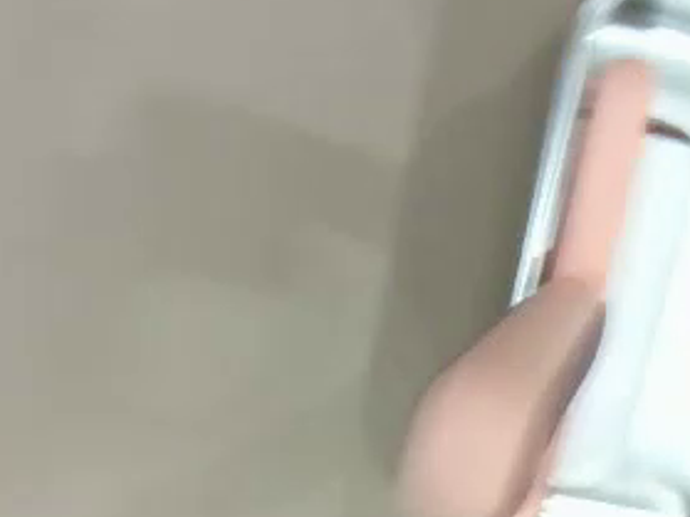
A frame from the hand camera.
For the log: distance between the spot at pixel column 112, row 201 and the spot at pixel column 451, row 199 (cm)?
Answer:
The distance is about 10.3 centimeters.
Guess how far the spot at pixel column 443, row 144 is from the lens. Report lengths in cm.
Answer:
26.6 centimeters, roughly.
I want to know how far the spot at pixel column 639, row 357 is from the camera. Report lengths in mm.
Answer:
Looks like 237 millimeters.
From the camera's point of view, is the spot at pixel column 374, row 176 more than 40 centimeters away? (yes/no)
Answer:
No
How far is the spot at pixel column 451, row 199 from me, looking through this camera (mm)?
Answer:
Approximately 270 millimeters.
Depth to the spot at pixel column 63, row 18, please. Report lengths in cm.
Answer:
Somewhere near 25.7 centimeters.
